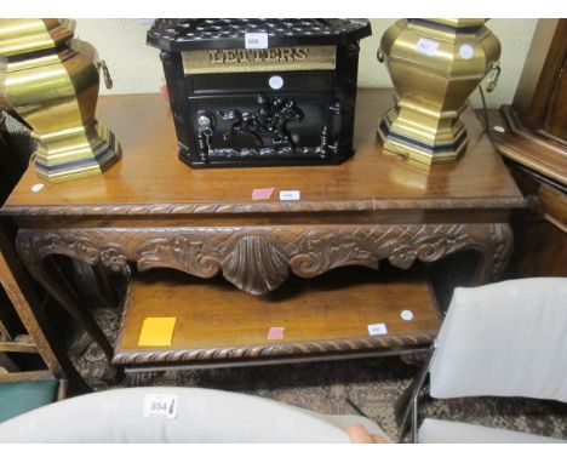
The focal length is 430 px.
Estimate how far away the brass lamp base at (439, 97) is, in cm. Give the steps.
Opposite edges: (430, 17), (429, 164)
Physical size ≈ 29.4 cm
Apparent size = sqrt((430 - 429)^2 + (164 - 17)^2) = 147 px
Distance from the camera = focal length * physical size / apparent size = 430 * 29.4 / 147 = 86.0 cm
